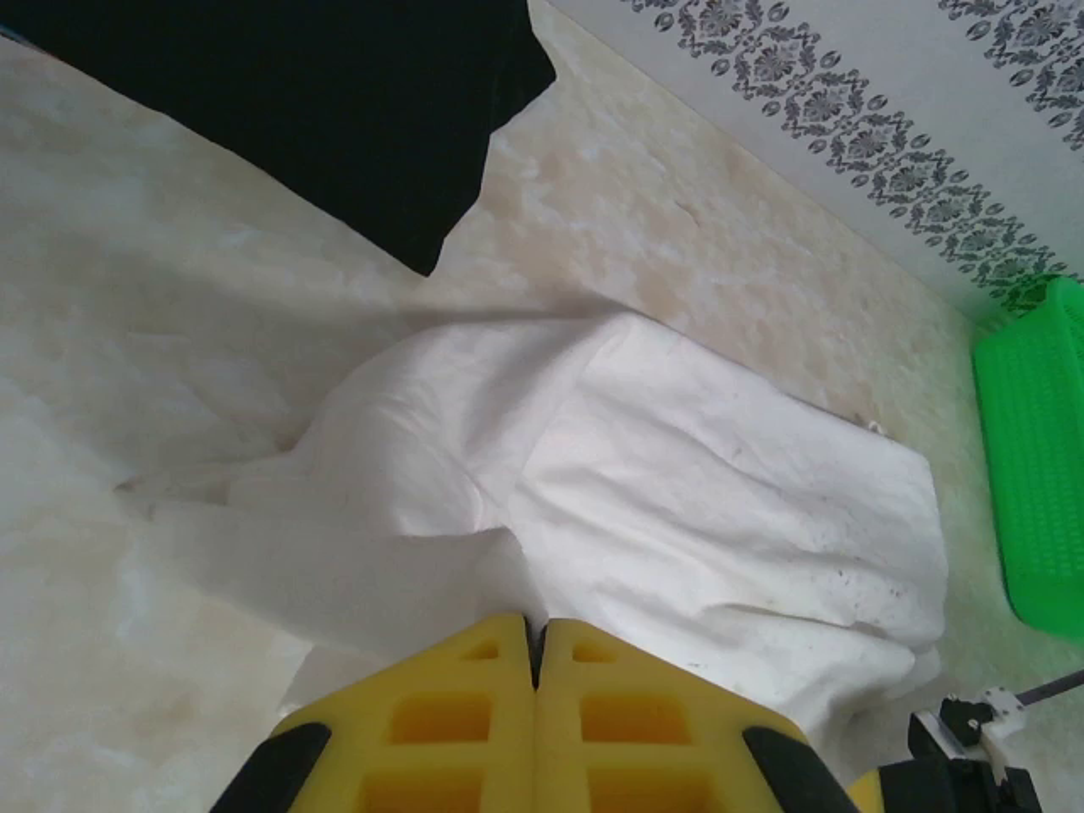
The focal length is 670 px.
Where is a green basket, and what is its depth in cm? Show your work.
Location: (1028, 365)
Edges: (1028, 314), (1028, 622)
Size in the image = 622 - 314 = 308 px
Real size: about 29.7 cm
Depth = focal length * real size / size in the image = 670 * 29.7 / 308 = 64.6 cm
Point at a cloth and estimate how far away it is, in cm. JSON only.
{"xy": [600, 473], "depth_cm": 36.5}
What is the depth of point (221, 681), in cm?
25.5
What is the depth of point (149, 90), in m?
0.26
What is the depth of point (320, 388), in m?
0.31
